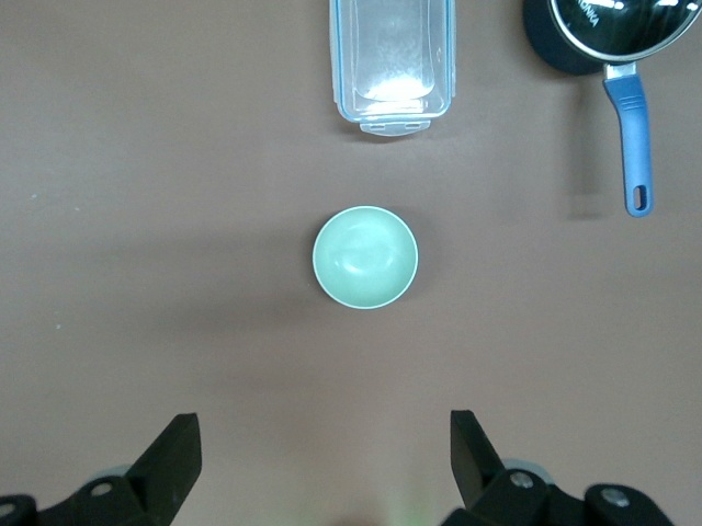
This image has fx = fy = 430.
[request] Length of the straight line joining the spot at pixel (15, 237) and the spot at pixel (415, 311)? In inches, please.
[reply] 22.4
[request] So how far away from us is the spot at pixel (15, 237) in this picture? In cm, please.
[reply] 58.7
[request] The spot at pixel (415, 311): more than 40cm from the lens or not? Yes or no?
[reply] Yes.
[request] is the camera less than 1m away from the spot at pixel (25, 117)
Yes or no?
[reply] Yes.
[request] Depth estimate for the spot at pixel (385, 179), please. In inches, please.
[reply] 22.4
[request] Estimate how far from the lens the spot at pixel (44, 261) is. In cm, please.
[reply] 59.4
